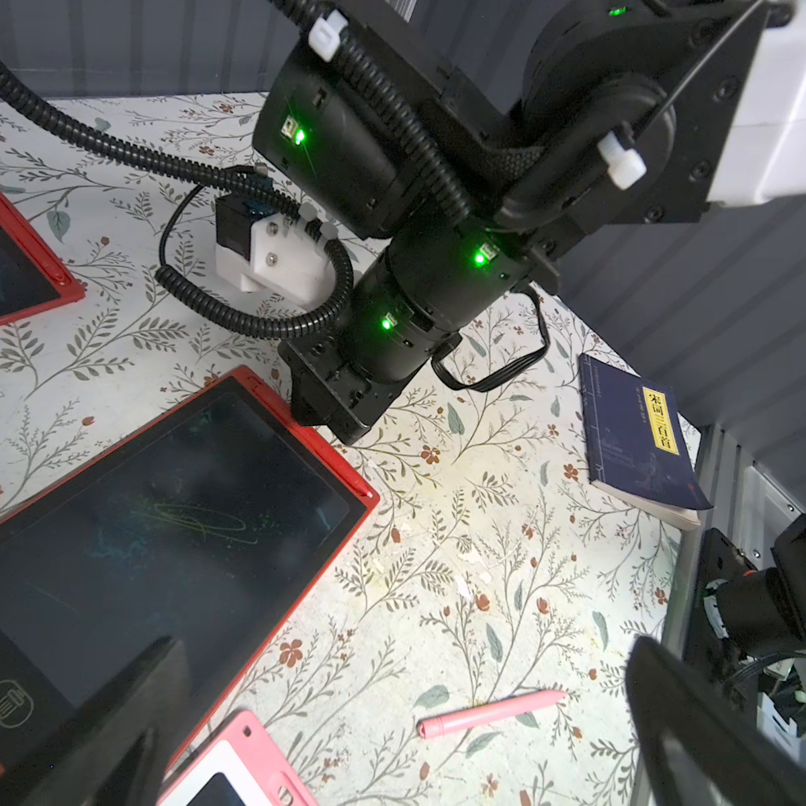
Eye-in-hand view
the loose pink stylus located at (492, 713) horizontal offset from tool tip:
5.8 centimeters to the right
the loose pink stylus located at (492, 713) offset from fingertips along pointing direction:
11.4 centimeters
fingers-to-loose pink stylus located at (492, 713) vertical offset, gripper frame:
21.4 centimeters down
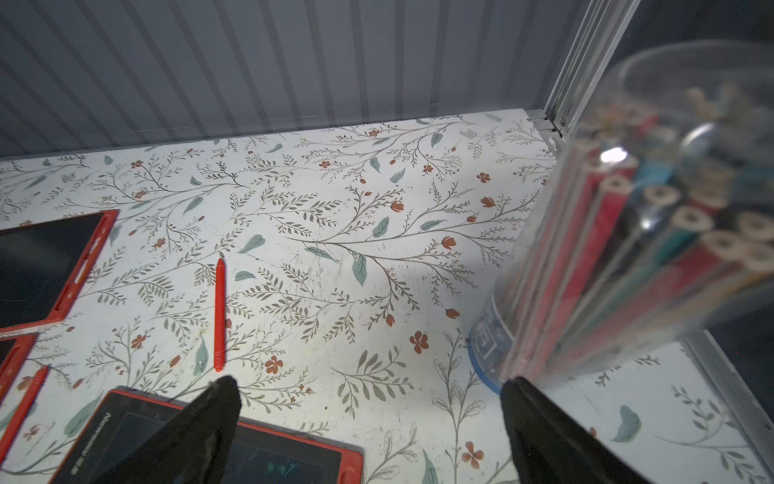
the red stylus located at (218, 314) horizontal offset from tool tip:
15.1 centimeters to the left
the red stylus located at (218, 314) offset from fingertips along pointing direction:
13.8 centimeters
